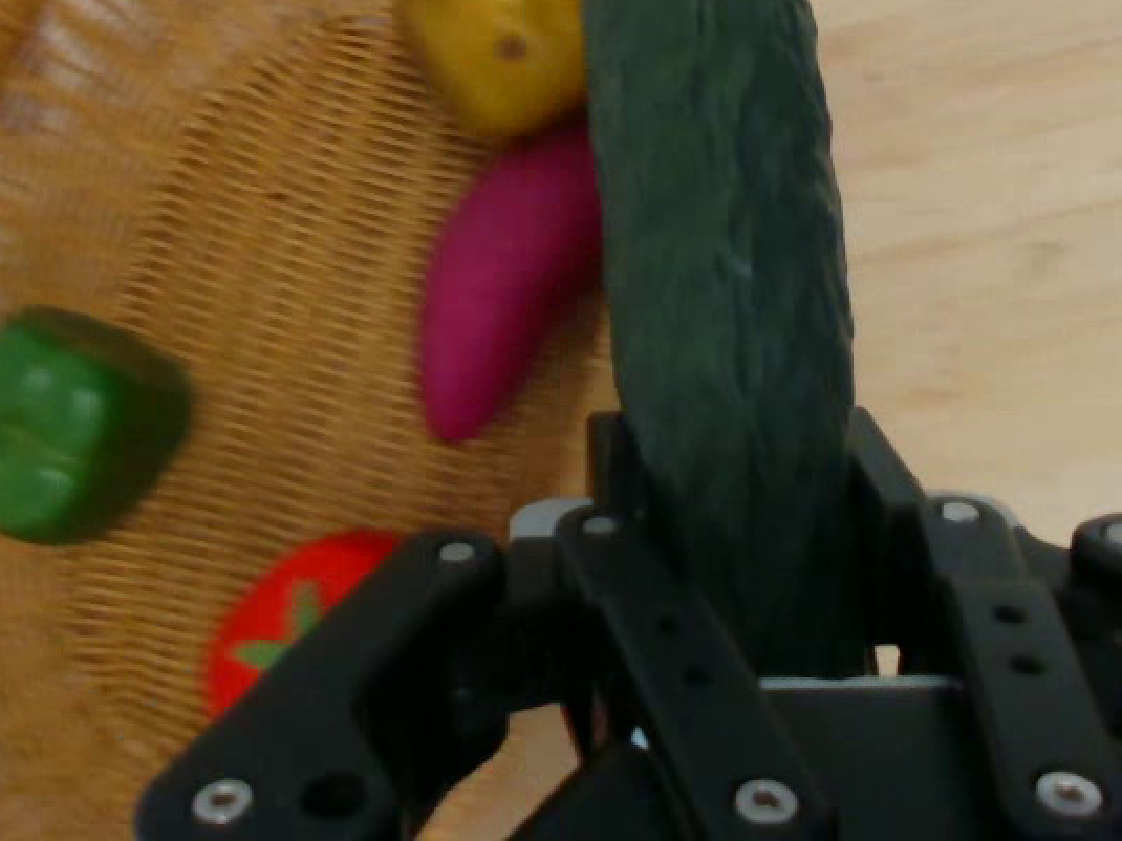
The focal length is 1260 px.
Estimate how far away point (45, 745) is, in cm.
43.7
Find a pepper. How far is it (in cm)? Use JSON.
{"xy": [51, 424], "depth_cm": 38.3}
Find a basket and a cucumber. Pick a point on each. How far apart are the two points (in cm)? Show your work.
Basket: at (173, 191), depth: about 47.1 cm
Cucumber: at (716, 235), depth: about 16.0 cm
Gap across the image: about 16.0 cm
Depth gap = 47.1 - 16.0 = 31.1 cm
Total distance = sqrt(gap across the image^2 + depth gap^2) = sqrt(16.0^2 + 31.1^2) = 35.0 cm
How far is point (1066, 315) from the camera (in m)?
0.358
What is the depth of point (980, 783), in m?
0.101
